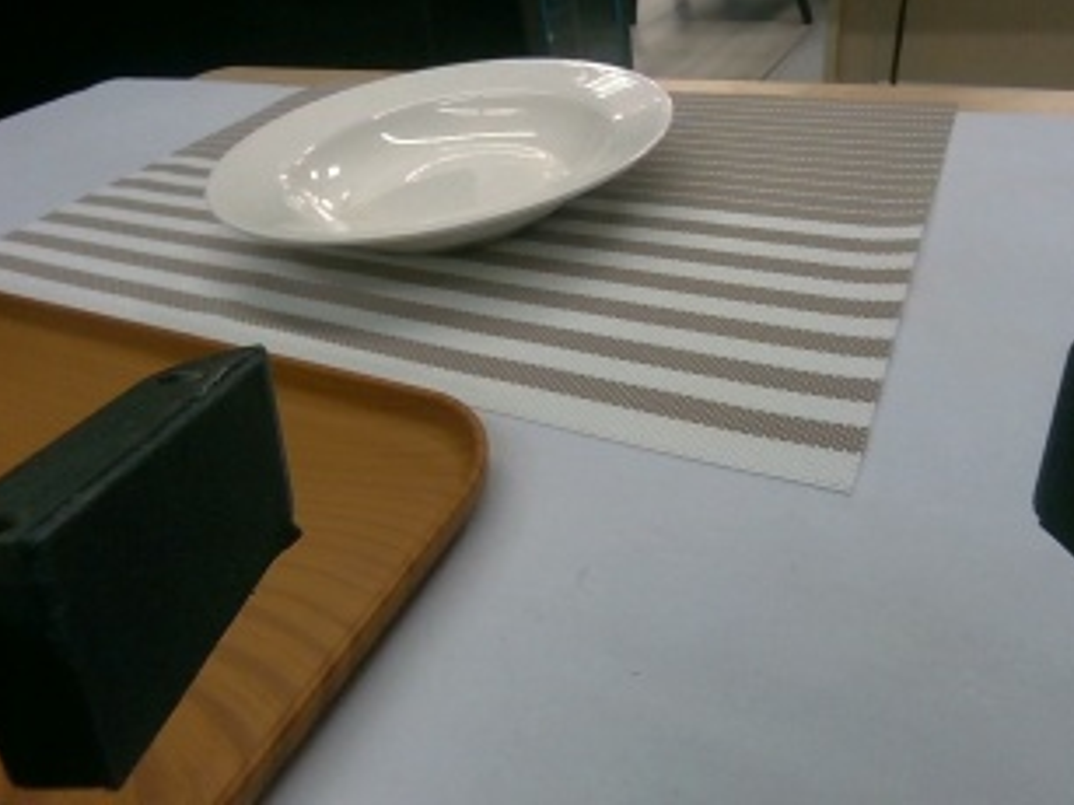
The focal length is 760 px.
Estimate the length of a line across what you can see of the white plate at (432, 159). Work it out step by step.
Real span ≈ 20.2 cm
Edge pixels: (207, 200), (669, 116)
Apparent span = sqrt((669 - 207)^2 + (200 - 116)^2) = 470 px
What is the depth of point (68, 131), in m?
0.547
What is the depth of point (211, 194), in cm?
32.3
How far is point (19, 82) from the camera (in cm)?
80.0
